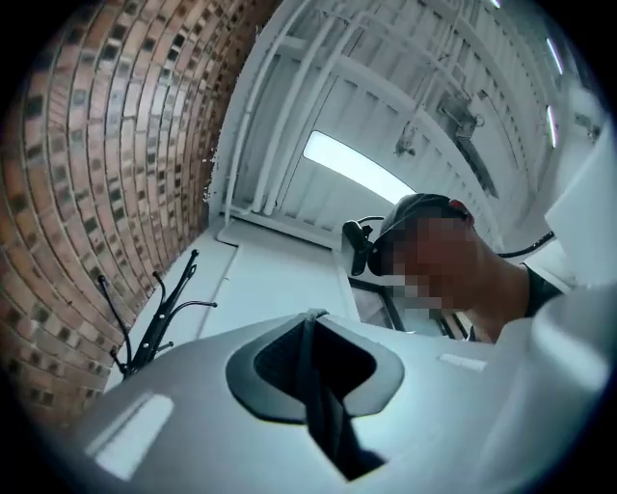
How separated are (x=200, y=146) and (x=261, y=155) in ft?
2.395

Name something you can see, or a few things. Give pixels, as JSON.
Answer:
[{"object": "cloth", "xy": [323, 414]}, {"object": "coat rack", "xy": [155, 329]}]

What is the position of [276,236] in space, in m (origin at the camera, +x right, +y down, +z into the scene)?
(-0.330, -0.084, 1.502)

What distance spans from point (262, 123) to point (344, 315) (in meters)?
1.821

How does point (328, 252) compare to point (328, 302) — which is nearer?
point (328, 302)

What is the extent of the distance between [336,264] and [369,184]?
87.4cm

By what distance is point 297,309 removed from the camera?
0.941 m

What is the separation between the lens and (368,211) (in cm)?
165.8

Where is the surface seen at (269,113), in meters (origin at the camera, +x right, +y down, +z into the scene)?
(-0.348, -1.202, 1.035)

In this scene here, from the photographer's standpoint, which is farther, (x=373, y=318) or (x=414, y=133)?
(x=373, y=318)

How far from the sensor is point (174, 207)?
620mm

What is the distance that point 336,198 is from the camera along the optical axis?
5.091 feet

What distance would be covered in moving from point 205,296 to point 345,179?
62.18 inches

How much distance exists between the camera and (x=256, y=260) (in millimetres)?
1127

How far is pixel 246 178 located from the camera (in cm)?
137.2

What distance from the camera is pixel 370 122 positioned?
1.089m

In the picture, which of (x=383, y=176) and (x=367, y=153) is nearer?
(x=383, y=176)

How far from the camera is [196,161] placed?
659 millimetres
